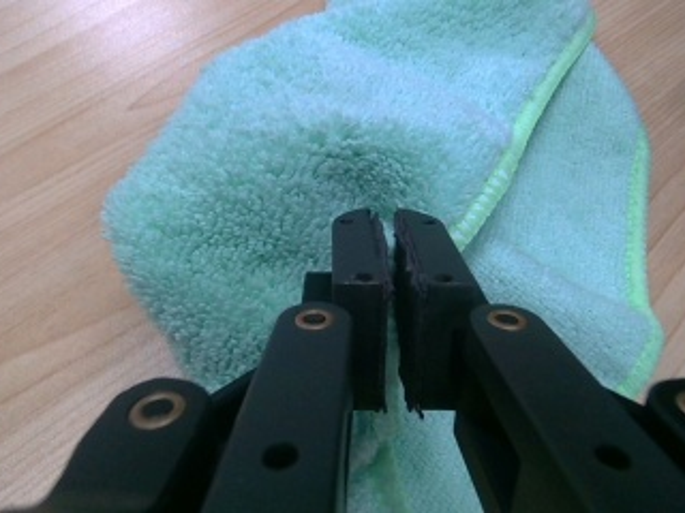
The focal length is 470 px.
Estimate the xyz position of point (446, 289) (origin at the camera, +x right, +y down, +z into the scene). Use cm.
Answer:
(1.8, 0.6, 8.0)

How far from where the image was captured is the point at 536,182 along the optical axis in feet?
0.52

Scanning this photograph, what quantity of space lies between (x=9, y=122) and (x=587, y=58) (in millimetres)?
219

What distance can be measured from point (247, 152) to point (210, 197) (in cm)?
1.6

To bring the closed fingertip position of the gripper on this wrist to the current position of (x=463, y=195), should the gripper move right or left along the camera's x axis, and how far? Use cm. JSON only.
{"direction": "right", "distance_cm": 2.2}

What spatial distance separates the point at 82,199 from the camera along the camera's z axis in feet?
0.52

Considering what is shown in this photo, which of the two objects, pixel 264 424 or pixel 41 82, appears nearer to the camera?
pixel 264 424

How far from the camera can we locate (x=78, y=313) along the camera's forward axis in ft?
0.47

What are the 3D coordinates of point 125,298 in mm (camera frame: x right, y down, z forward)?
(-68, 13, 146)

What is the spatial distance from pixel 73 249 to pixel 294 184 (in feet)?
0.26

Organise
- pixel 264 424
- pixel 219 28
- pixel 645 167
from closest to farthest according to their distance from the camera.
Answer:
pixel 264 424 < pixel 645 167 < pixel 219 28

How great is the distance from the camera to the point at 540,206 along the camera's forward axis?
0.512 ft

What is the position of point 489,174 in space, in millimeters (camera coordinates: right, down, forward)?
(42, -24, 132)

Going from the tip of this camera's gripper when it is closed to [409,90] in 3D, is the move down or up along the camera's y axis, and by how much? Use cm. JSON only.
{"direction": "up", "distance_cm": 5.4}

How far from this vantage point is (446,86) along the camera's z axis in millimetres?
157

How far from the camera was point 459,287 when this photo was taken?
80mm

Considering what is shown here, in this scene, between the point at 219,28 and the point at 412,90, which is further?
the point at 219,28

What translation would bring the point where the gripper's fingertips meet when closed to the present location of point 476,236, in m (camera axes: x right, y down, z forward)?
(0.028, -0.008, 0.029)

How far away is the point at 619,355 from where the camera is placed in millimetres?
120

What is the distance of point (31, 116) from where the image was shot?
0.17m

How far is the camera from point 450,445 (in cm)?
11.4

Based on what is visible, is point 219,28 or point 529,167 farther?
point 219,28

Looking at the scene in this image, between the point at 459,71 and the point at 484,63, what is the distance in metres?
0.01

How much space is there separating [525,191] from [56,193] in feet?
0.53

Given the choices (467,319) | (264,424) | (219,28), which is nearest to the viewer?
(264,424)

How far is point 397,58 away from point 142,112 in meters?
0.10

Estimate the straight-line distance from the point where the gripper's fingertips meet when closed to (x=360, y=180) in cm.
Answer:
3.0
